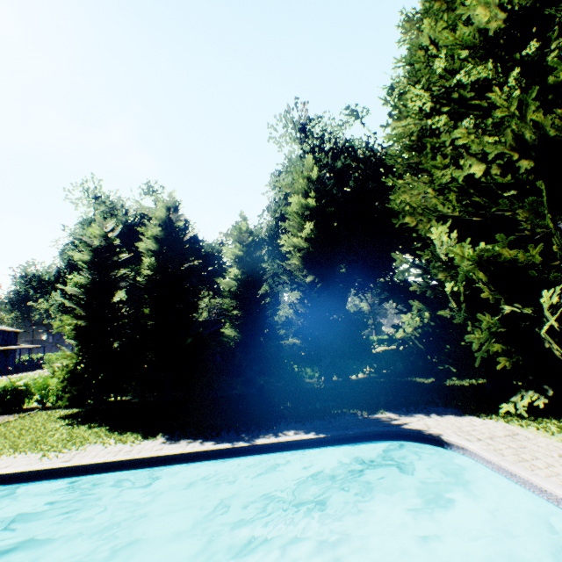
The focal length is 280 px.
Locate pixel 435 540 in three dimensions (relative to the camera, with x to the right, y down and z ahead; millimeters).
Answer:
(4244, 7106, 7695)

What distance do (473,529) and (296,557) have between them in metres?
5.03

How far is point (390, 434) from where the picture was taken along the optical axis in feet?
34.3

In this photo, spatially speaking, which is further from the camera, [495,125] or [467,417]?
[495,125]

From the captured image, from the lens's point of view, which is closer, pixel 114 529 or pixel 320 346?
pixel 114 529

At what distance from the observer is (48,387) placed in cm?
1898

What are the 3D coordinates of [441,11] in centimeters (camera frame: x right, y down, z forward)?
(881, -1480, 1545)

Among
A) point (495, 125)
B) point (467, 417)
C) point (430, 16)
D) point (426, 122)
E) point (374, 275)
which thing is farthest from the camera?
point (374, 275)

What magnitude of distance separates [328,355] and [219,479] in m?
10.8

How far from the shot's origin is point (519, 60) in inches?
478

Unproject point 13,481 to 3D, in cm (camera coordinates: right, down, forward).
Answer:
(-862, 647, 905)

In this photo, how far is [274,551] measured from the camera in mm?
8039

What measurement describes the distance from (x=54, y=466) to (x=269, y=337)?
39.2 ft

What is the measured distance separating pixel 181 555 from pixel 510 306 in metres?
13.4

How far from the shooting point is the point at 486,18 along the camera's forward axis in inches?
455

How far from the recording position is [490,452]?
26.6 feet

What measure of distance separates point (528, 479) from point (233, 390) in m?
16.6

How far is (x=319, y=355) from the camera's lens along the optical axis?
1781 cm

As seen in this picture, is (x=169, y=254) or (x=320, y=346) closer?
(x=320, y=346)

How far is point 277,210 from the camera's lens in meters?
26.9

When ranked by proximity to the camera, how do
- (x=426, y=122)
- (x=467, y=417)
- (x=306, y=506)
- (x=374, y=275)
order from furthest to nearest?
(x=374, y=275) > (x=426, y=122) > (x=467, y=417) > (x=306, y=506)

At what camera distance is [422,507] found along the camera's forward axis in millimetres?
9031

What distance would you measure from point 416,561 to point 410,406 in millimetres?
6876
